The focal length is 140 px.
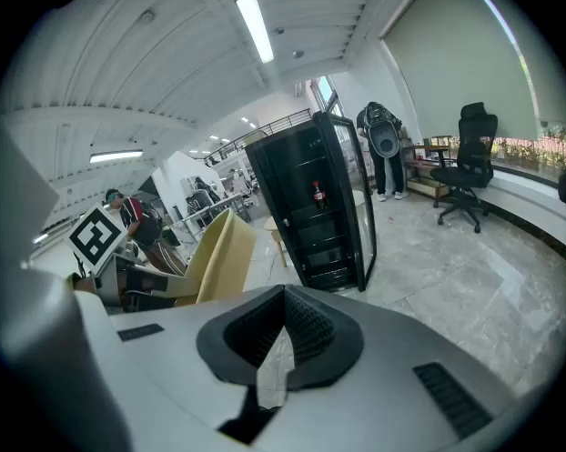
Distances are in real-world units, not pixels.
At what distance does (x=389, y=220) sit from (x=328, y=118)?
4.498ft

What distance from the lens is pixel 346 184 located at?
535 millimetres

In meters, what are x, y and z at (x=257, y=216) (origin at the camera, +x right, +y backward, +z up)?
(-0.631, -3.311, 0.220)

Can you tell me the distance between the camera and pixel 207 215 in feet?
11.59

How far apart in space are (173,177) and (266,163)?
4497 millimetres

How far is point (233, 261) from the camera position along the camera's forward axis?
149 millimetres

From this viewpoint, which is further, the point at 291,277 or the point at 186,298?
the point at 291,277

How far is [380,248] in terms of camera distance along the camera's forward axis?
102.8cm

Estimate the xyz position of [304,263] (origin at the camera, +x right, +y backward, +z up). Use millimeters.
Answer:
(136, -861, -240)

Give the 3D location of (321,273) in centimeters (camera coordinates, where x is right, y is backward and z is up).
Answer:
(26.7, -91.3, -33.1)

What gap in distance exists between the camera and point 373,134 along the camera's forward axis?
1466 millimetres

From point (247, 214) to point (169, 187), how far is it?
2739mm

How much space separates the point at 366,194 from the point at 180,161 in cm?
492.1

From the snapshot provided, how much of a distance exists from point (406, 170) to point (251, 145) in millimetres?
2314

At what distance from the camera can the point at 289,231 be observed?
2.458ft

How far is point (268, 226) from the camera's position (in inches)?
49.69

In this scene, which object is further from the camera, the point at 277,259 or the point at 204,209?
the point at 204,209

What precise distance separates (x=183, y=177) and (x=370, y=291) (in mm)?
4952

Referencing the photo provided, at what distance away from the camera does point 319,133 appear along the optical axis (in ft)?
1.66

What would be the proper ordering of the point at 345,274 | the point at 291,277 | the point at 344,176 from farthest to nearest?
the point at 291,277 → the point at 345,274 → the point at 344,176

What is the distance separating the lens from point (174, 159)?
337.6 centimetres

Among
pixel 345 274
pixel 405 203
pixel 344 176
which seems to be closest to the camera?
pixel 344 176

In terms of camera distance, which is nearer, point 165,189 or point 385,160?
point 385,160
